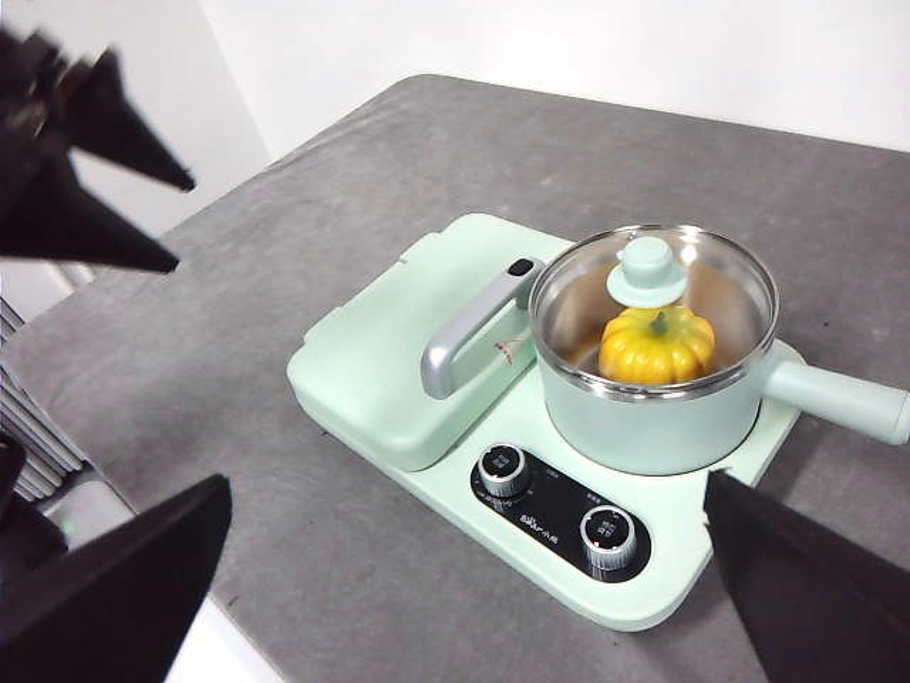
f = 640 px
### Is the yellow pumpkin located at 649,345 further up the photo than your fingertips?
Yes

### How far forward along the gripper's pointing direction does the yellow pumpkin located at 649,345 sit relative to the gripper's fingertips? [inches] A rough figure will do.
About 12 in

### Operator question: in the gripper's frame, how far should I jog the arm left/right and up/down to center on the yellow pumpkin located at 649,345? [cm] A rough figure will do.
13 cm to the right and 9 cm down

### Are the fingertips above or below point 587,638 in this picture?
Above

